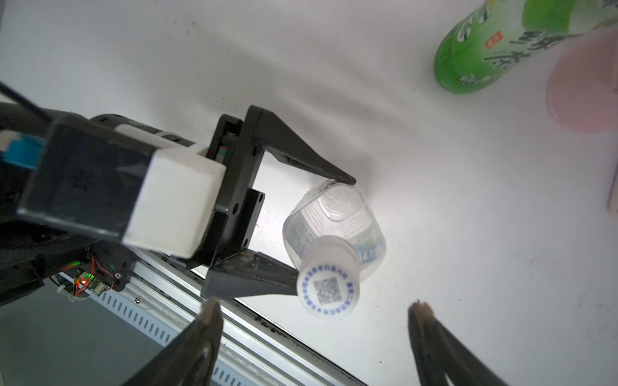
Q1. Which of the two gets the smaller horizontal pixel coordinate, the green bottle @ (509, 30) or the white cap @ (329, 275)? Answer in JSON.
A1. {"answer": "the white cap"}

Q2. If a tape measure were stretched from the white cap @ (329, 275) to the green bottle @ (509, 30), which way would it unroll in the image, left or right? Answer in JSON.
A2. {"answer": "right"}

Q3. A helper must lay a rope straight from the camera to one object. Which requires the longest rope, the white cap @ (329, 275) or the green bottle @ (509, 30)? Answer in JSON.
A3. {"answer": "the green bottle"}

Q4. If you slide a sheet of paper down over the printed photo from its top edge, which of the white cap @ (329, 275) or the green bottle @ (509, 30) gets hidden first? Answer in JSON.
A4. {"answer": "the green bottle"}

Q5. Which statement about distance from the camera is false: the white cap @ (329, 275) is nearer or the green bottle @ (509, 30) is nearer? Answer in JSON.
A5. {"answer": "the green bottle is nearer"}

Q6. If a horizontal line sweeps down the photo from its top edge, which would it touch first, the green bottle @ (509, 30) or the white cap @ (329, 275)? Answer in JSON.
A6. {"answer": "the green bottle"}

